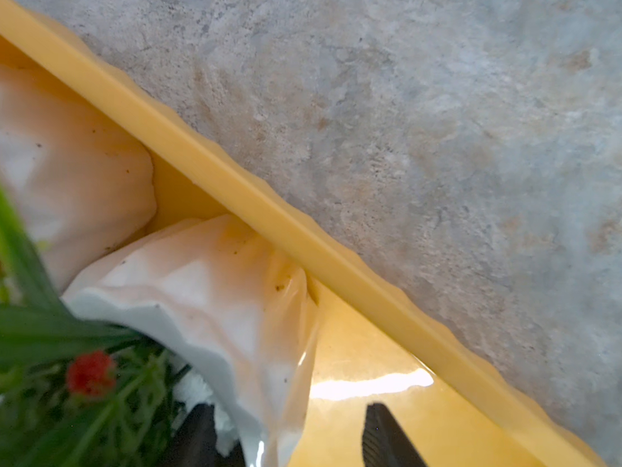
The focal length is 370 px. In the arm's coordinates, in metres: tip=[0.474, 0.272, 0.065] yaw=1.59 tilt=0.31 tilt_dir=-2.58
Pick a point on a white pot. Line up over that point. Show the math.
White pot: pixel (207, 317)
Where the gripper would land: (296, 423)
Gap right in the picture ≈ -0.018 m
Gap up in the picture ≈ 0.029 m
Picture right, in the arm's axes = (cos(yaw), sin(yaw)) = (cos(1.59), sin(1.59)) = (-0.019, 1.000)
Picture up, in the arm's axes = (-sin(yaw), cos(yaw)) = (-1.000, -0.019)
Move = gap right × picture right + gap up × picture up = -0.018 × (-0.019, 1.000) + 0.029 × (-1.000, -0.019) = (-0.029, -0.019) m
Goal = tip + move = (0.474, 0.272) + (-0.029, -0.019) = (0.445, 0.253) m
Length of the move = √((-0.029)² + (-0.019)²) = 0.035 m
Already lined up (within 0.02 m)? 0.035 ≥ 0.02, so no
